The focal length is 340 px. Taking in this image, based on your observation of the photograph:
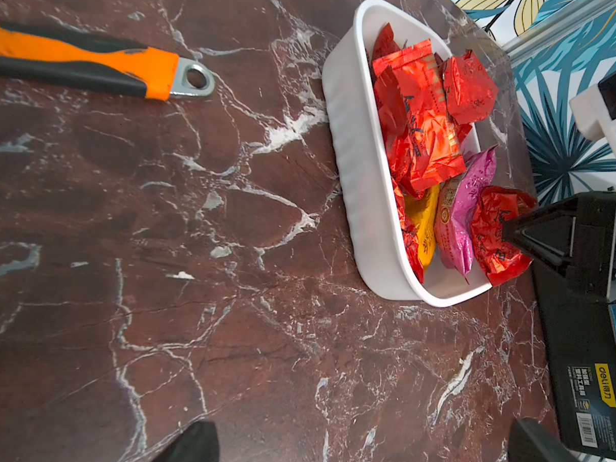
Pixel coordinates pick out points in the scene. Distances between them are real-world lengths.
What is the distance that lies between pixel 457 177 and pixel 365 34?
0.144m

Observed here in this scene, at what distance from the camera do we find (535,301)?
0.500m

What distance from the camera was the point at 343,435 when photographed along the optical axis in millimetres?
252

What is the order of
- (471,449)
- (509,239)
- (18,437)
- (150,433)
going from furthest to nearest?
1. (471,449)
2. (509,239)
3. (150,433)
4. (18,437)

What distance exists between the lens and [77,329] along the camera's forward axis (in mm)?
184

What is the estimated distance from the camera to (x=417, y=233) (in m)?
0.291

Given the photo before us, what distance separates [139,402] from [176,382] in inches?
0.73

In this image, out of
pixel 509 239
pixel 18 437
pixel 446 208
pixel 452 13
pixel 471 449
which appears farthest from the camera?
pixel 452 13

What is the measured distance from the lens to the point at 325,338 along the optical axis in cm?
26.2

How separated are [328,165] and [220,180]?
0.100 m

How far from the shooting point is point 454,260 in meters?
0.309

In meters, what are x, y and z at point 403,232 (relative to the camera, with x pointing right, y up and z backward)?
(0.076, -0.002, -0.259)

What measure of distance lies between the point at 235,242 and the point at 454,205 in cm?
19.2

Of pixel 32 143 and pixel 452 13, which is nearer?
pixel 32 143

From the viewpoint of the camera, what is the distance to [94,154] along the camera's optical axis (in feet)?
0.674

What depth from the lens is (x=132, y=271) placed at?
202mm

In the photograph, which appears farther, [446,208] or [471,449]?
[471,449]

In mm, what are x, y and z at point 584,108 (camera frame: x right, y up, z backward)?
(197, 82, -217)

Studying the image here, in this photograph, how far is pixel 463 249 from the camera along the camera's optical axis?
299 mm

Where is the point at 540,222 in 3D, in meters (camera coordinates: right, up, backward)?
(0.187, 0.007, -0.248)

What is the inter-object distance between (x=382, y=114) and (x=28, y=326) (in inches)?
8.95

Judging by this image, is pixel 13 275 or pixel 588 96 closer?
pixel 13 275

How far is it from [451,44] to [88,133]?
0.496m
